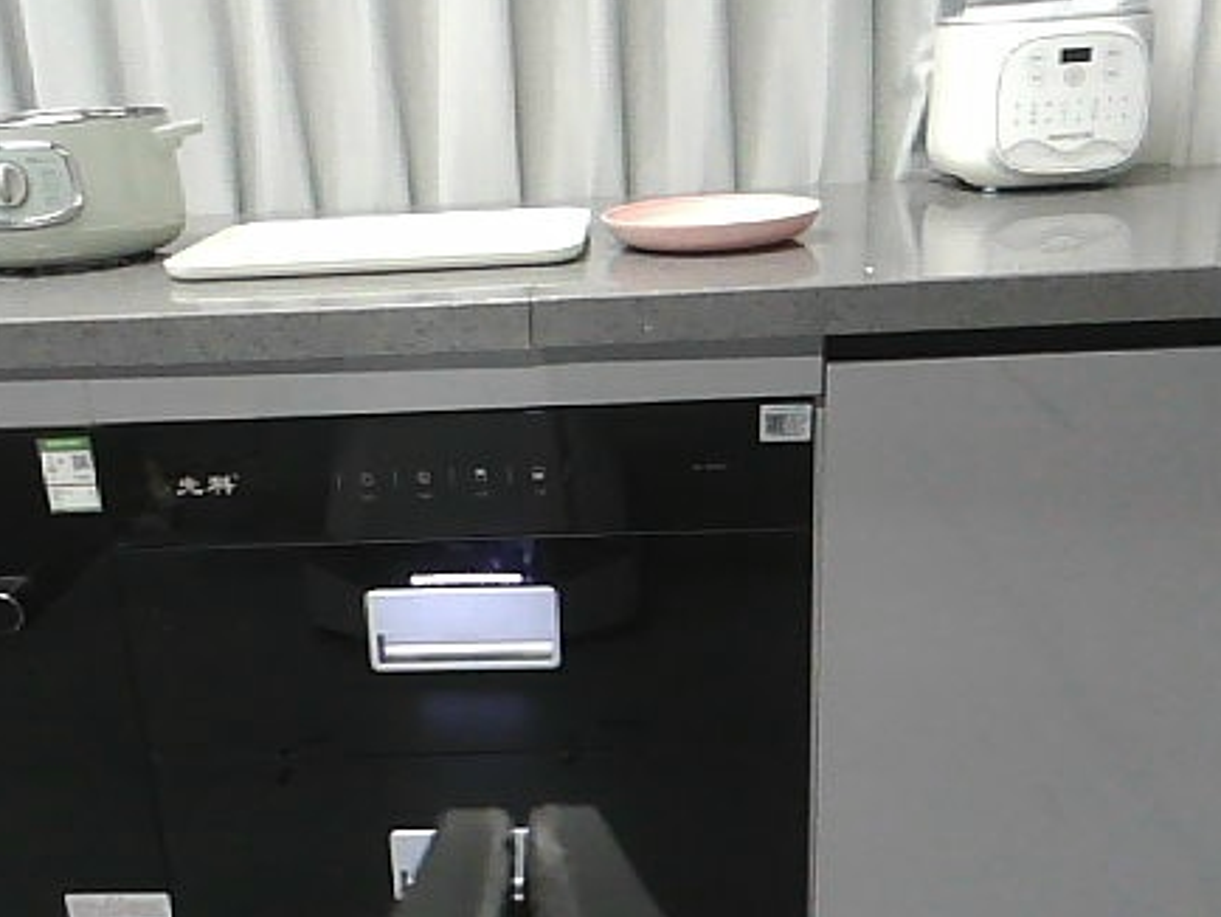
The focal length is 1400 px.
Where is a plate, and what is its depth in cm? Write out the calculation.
Position in the image: (640, 226)
Edge pixels: (606, 223), (808, 223)
Size in the image = 808 − 606 = 202 px
Physical size ≈ 18.8 cm
Distance = focal length × physical size ÷ size in the image = 1400 × 18.8 ÷ 202 = 130.3 cm
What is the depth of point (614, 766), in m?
1.238
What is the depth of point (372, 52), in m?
1.607
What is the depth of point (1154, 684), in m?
1.165
